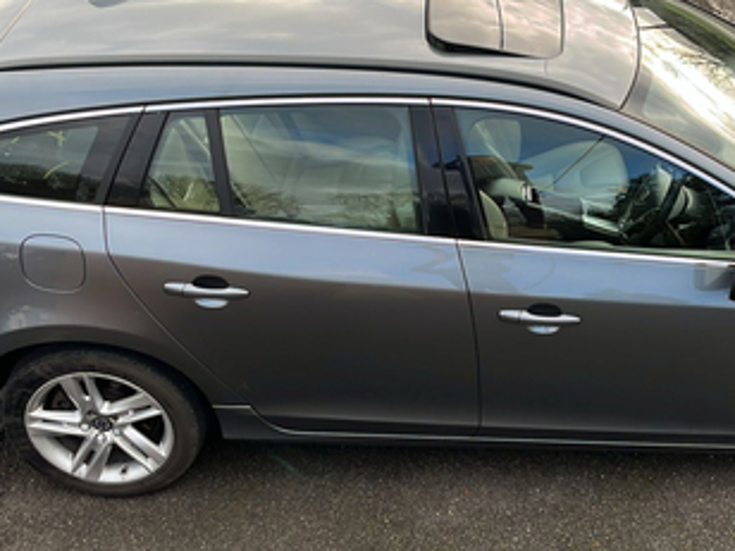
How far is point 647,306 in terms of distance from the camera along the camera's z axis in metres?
3.33

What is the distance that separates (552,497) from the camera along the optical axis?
388 centimetres

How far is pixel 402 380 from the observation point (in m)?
3.62

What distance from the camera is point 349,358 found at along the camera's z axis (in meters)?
3.60

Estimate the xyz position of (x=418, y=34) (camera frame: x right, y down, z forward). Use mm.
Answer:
(170, -795, 3514)

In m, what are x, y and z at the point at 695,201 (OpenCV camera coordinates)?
(1.04, -0.24, 3.31)

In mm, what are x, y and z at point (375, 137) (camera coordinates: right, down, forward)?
(29, -440, 3410)

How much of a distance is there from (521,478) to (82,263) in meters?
1.74

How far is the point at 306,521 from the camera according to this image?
3.89m

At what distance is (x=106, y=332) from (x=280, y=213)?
70 centimetres

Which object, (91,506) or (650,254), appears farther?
(91,506)

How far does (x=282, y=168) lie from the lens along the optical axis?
11.4 ft

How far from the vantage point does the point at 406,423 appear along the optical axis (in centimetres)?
375

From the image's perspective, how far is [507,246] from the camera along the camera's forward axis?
3.37m

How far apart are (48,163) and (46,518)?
131 centimetres

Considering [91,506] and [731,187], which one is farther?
[91,506]

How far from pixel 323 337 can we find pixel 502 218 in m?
0.71

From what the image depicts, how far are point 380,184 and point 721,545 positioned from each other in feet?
5.69

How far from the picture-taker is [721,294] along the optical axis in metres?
3.30

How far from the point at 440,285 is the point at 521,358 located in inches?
15.2
